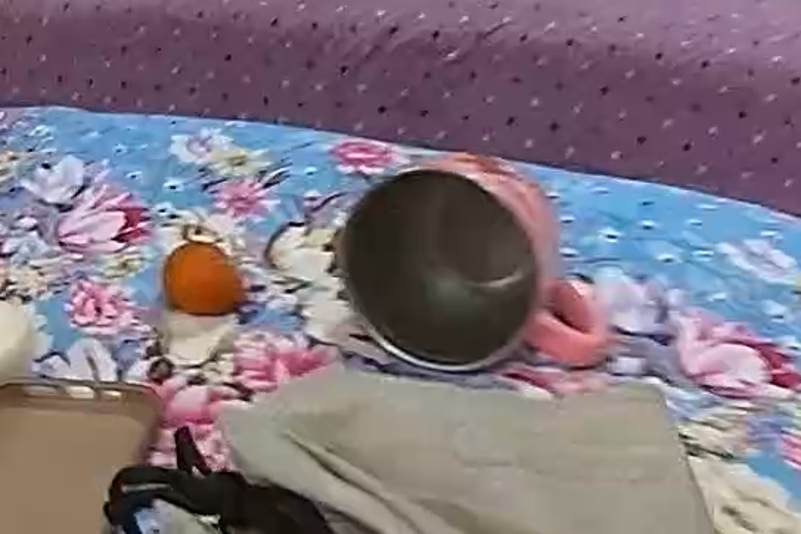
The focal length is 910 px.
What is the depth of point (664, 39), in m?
0.969
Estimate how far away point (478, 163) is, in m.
0.329
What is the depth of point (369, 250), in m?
0.344
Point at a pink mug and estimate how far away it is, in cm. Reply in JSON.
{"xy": [447, 255], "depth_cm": 35.7}
